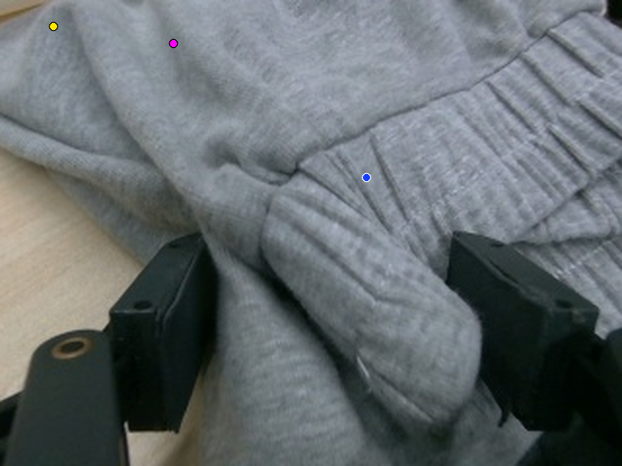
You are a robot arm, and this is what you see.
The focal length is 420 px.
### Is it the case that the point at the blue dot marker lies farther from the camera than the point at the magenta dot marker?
No.

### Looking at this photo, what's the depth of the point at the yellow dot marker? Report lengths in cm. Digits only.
11.2

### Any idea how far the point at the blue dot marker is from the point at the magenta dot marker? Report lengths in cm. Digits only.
7.0

